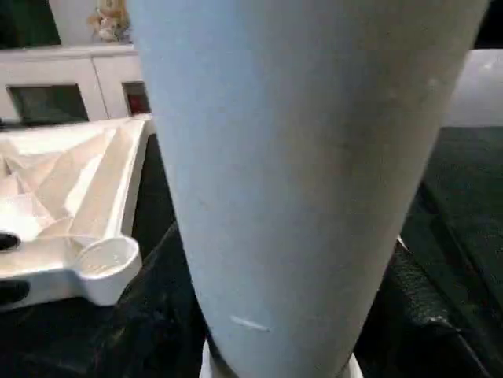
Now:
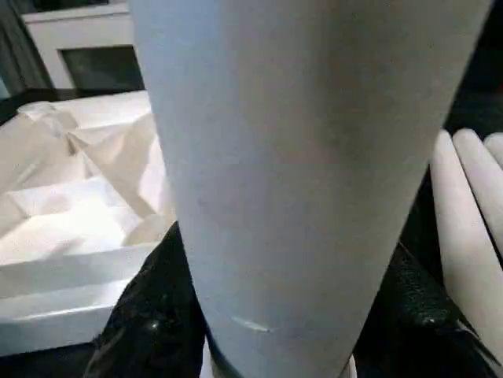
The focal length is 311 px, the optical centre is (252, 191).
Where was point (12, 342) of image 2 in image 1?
out of view
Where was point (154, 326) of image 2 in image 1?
on the gripper
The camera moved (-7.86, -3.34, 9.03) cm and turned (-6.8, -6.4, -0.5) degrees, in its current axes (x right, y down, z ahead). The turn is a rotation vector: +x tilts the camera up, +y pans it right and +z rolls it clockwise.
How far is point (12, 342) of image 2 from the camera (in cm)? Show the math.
In image 1: out of view, so can't triangulate
Depth by eye ≈ 19.8 cm
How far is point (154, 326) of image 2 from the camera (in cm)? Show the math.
In image 1: it moves with the camera, so can't triangulate
Depth by eye ≈ 6.2 cm
